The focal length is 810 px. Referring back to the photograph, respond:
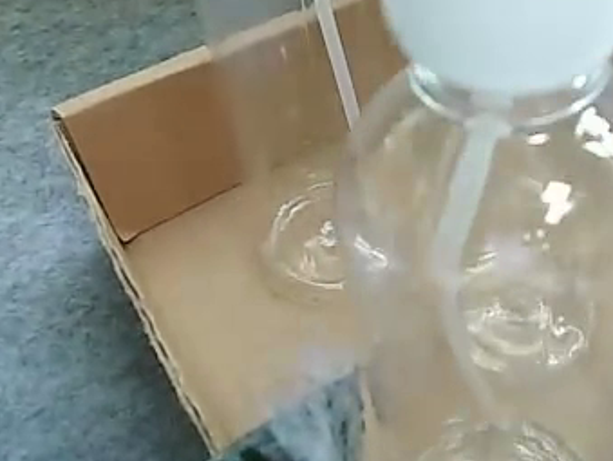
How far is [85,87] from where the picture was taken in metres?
0.29

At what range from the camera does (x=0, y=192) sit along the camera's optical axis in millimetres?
256

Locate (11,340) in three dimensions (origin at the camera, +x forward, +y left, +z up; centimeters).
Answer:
(21.2, 7.4, -2.8)

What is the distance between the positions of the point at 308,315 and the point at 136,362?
1.68 inches

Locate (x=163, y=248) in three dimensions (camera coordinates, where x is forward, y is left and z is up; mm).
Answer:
(226, 39, -5)

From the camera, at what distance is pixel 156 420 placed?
188 mm

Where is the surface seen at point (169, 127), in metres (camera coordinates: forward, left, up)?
(0.222, 0.036, 0.027)

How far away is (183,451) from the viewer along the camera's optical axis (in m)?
0.18

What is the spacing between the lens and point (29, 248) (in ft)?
0.77

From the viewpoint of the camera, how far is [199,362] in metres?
0.20

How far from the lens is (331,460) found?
0.11 meters

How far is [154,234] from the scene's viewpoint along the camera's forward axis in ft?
0.76

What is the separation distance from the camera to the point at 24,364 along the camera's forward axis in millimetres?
206
